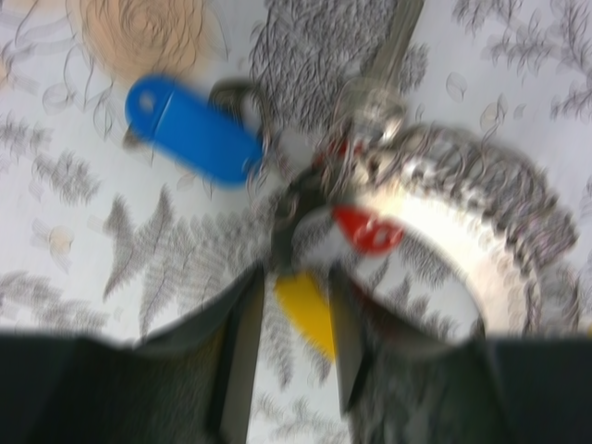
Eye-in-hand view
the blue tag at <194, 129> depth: 121 mm
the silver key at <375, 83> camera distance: 118 mm
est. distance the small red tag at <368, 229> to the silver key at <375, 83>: 53 mm
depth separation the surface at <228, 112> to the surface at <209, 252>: 26 mm
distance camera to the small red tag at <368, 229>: 140 mm
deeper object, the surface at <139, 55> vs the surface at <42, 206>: the surface at <42, 206>
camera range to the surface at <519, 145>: 128 mm
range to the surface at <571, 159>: 130 mm
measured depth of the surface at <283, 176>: 133 mm
